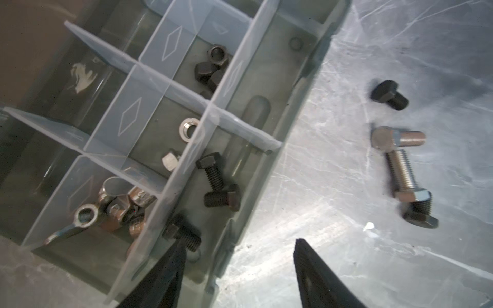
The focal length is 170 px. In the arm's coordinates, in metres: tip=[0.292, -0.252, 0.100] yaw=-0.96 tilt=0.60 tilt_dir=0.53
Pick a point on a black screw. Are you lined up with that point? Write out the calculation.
Black screw: at (181, 234)
Where the gripper would land if it went straight down: (235, 225)
Offset right in the image ≈ -0.048 m
Offset up in the image ≈ -0.011 m
Image right, in the arm's axes = (cos(yaw), sin(yaw)) = (cos(-0.96), sin(-0.96)) = (0.574, -0.819)
Image up, in the arm's axes = (-sin(yaw), cos(yaw)) = (0.819, 0.574)
Move = offset right * image right + offset up * image up = -0.048 * (0.574, -0.819) + (-0.011) * (0.819, 0.574) = (-0.037, 0.033) m
Target = tip + move = (0.292, -0.252) + (-0.037, 0.033) = (0.255, -0.219) m
Length of the move = sqrt((-0.037)^2 + 0.033^2) = 0.050 m
Lined up (within 0.02 m)? 0.050 >= 0.02, so no
